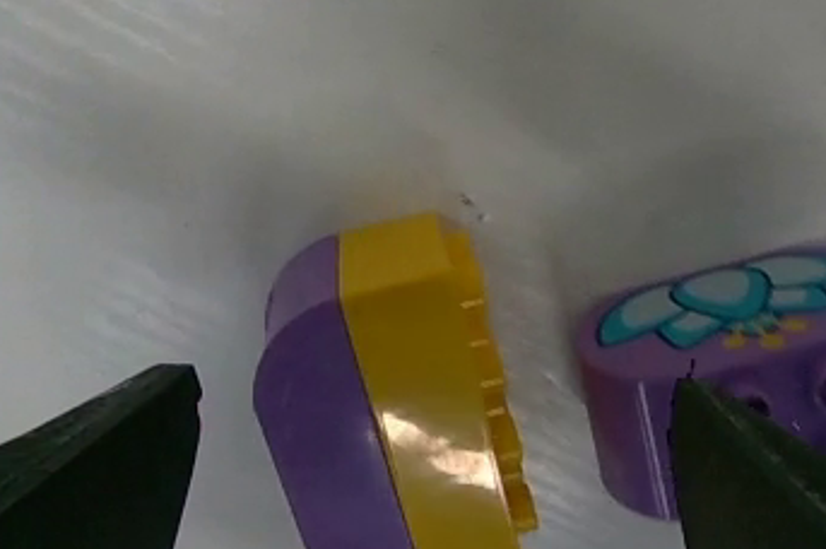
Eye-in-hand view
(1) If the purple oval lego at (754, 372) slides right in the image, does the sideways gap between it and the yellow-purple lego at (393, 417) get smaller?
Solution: no
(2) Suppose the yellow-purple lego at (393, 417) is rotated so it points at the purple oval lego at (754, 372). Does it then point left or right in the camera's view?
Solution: right
